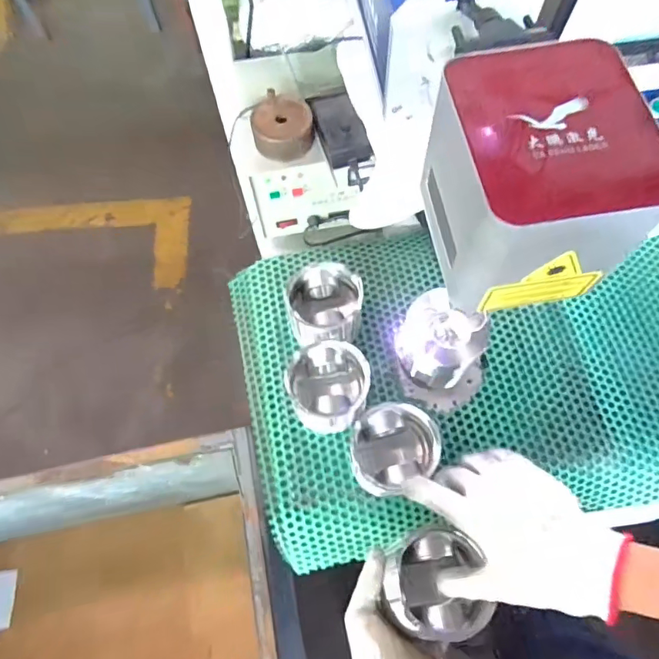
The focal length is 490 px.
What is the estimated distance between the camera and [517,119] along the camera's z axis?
0.847 ft

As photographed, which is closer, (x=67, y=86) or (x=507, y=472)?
(x=507, y=472)

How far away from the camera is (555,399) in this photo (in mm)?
604

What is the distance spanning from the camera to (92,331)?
1.526m

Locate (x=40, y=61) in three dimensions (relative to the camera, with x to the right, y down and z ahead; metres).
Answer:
(-1.261, -1.171, 2.118)

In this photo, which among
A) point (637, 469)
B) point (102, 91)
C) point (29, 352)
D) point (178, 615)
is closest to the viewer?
point (637, 469)

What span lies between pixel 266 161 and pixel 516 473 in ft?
1.484

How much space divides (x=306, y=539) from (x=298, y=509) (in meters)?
0.038

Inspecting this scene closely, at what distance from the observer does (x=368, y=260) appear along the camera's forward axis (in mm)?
689

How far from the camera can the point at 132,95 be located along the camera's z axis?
2.160 meters

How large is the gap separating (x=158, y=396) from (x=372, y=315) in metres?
1.029

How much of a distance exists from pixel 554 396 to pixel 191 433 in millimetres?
1123

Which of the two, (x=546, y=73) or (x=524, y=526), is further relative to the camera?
(x=524, y=526)

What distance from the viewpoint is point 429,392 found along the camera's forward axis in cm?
62.7

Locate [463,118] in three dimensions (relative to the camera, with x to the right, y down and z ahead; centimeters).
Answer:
(7.1, -11.2, 25.6)

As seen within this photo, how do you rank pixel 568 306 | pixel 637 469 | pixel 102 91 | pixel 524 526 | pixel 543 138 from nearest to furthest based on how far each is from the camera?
pixel 543 138
pixel 524 526
pixel 637 469
pixel 568 306
pixel 102 91

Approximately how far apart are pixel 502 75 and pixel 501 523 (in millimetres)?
323

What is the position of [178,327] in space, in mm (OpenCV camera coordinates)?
(-458, -6, 1470)

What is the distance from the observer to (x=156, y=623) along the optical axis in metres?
1.024

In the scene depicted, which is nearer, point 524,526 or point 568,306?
point 524,526

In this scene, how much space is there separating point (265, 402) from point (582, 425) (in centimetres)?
39.0

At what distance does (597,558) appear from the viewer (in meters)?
0.355

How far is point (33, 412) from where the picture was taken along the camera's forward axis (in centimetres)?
151.1
